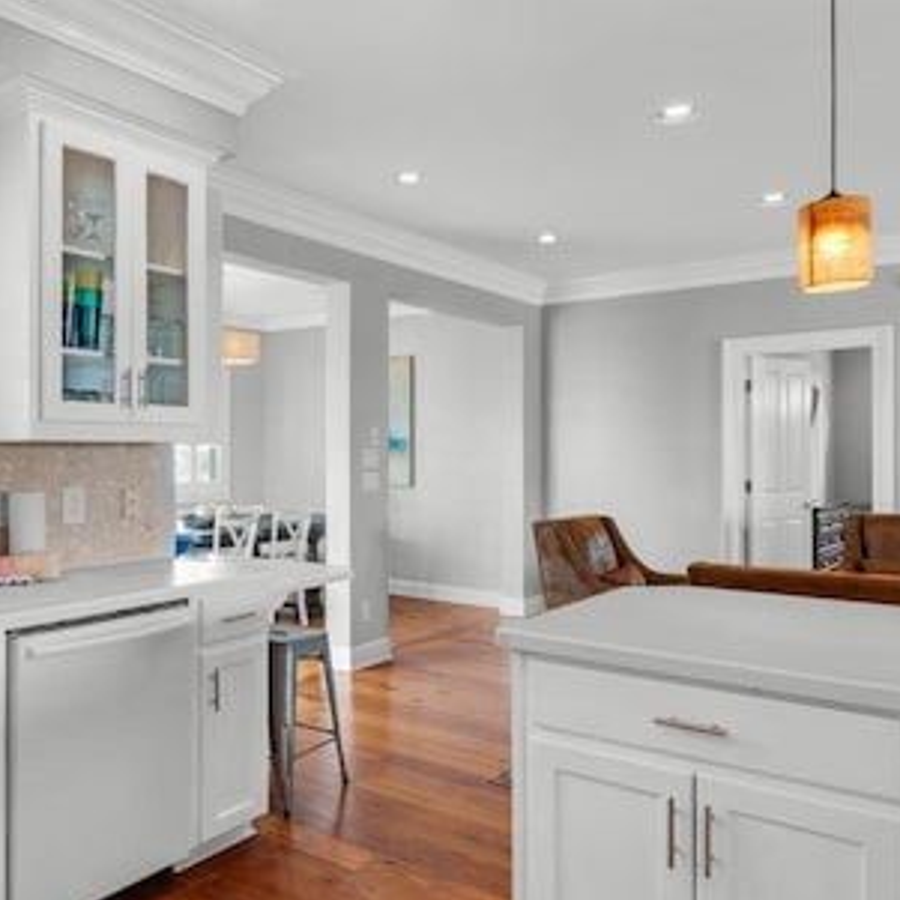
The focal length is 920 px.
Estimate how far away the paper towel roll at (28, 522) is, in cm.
293.2
